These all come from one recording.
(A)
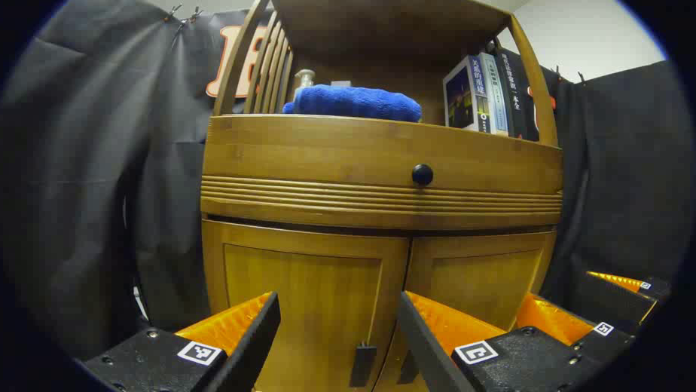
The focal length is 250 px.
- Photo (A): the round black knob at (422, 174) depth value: 0.255 metres
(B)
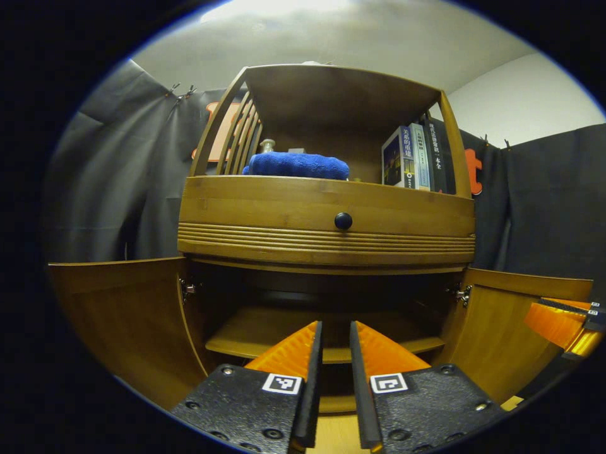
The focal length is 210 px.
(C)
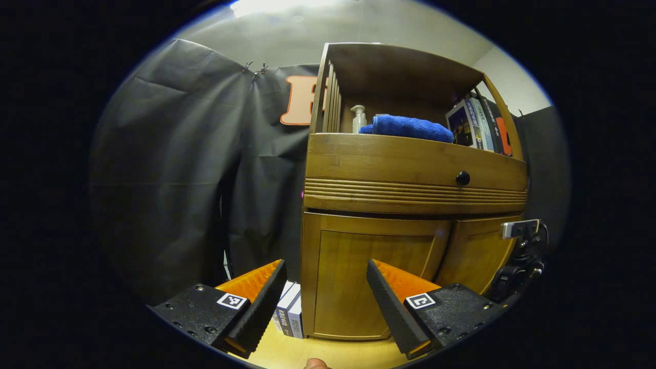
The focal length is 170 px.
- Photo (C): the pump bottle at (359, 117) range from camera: 0.474 metres
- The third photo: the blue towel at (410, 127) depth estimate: 0.264 metres
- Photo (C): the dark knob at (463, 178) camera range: 0.206 metres
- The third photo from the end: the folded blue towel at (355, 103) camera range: 0.291 metres
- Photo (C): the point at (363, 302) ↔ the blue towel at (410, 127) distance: 0.421 metres
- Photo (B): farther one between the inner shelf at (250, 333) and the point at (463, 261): the inner shelf at (250, 333)
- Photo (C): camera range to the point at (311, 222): 0.274 metres
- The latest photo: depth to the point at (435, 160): 0.231 metres
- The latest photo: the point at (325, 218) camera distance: 0.269 metres
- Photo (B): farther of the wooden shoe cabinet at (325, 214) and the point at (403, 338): the point at (403, 338)
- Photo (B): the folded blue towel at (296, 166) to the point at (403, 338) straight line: 0.469 metres
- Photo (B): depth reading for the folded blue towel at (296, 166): 0.324 metres
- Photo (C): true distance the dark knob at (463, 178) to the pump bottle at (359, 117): 0.377 metres
